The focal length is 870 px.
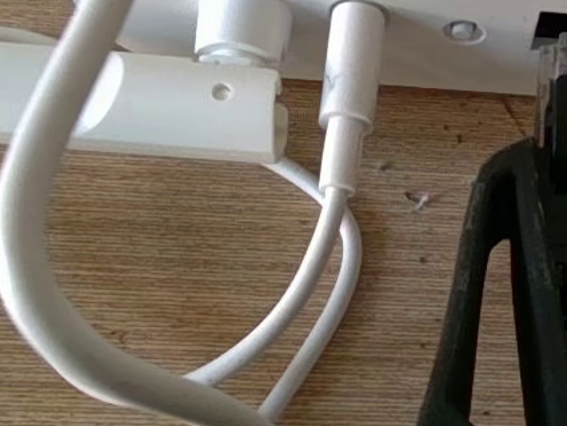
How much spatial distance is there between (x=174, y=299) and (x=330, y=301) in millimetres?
25

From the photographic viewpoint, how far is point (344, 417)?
5.26 inches

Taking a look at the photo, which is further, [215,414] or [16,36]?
[16,36]

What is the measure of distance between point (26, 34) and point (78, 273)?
1.71 inches

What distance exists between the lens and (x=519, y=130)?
14.8 centimetres

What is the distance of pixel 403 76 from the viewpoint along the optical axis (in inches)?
5.85

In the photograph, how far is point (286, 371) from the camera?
0.445 ft

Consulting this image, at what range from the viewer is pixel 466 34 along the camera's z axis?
0.438 feet

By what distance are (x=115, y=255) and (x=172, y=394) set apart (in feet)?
0.276

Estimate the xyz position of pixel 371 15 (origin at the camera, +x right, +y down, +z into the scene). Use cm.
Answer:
(1.3, -2.9, 13.0)

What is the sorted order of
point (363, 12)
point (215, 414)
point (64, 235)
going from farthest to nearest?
point (64, 235), point (363, 12), point (215, 414)

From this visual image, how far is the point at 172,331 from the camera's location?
14.3cm

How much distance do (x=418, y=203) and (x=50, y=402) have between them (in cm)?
6.4

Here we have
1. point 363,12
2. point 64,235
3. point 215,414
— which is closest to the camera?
point 215,414

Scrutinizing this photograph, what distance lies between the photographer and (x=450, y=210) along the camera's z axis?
0.471ft

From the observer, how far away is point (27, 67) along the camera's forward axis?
132mm

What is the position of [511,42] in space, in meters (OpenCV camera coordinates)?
(0.036, -0.027, 0.133)

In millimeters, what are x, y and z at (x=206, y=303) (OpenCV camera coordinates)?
(-11, 14, 144)

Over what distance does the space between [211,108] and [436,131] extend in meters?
0.044

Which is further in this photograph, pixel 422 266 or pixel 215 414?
pixel 422 266

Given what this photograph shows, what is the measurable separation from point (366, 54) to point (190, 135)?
2.8cm

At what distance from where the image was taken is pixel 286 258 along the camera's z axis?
0.475 ft
